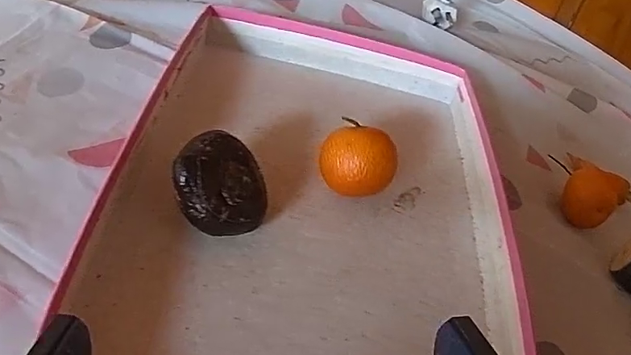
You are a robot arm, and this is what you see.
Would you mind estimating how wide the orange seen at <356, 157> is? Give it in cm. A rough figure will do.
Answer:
4
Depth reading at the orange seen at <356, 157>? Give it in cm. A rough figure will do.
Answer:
23
